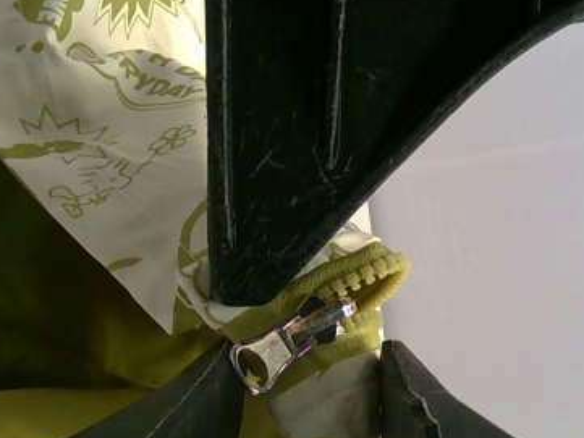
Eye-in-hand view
If you stretched a string from the spot at <298, 167> straight to the spot at <427, 42>, how long would it be, in centimetres?
=> Approx. 3.5 cm.
Ranking the spot at <117, 191> and the spot at <579, 46> by distance from the camera, which comes out farther?
=> The spot at <579, 46>.
please estimate depth for the spot at <427, 42>
[centimetres]
=> Approx. 12.6 cm.
Estimate how far from the lens the spot at <495, 309> is. [centimetres]
=> Approx. 78.2 cm.
